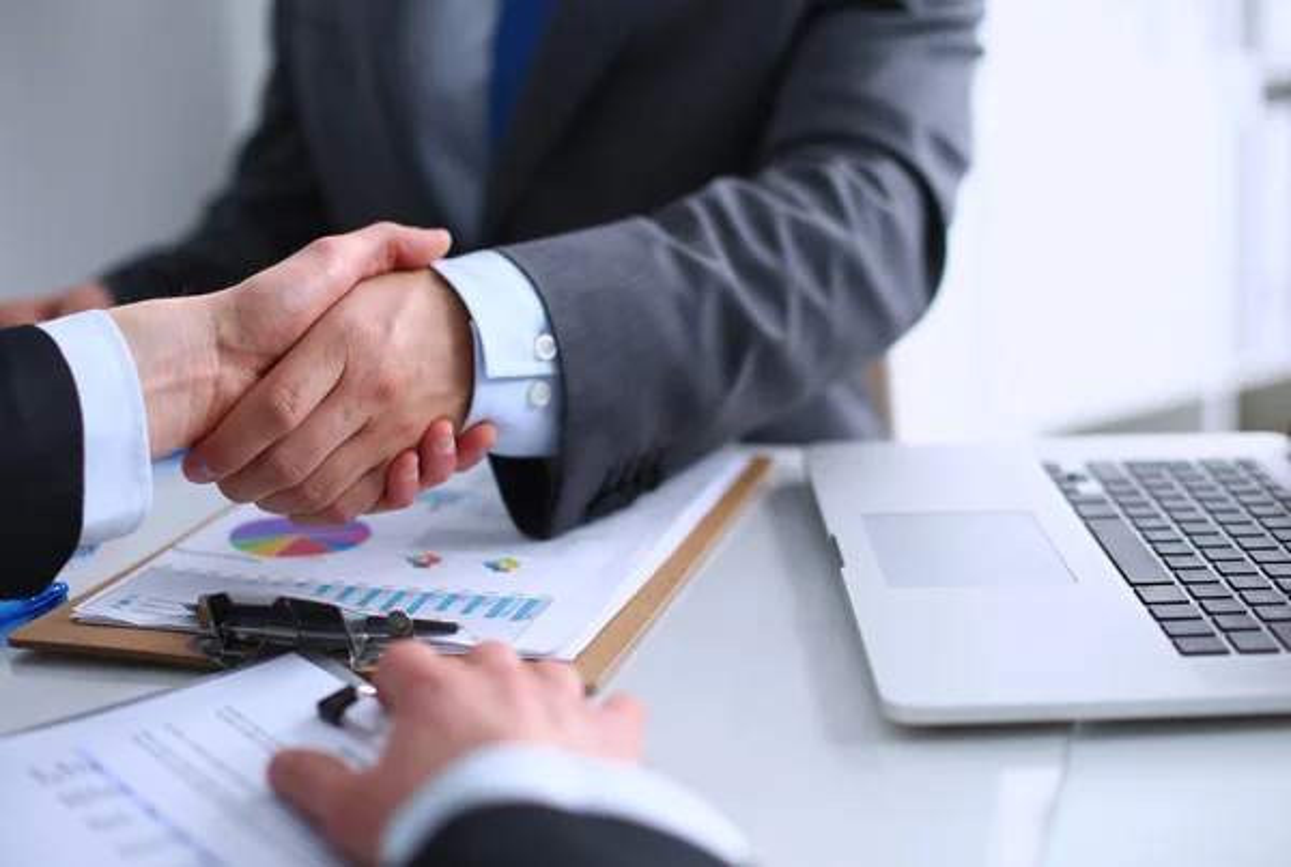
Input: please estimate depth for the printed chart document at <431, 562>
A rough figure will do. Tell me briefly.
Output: Roughly 0.78 m.
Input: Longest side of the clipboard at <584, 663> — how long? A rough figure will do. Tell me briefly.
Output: Approximately 0.28 m.
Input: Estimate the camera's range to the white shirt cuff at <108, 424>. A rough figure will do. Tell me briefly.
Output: Somewhere near 0.69 m.
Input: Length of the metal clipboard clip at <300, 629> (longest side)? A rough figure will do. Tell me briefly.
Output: around 0.09 m
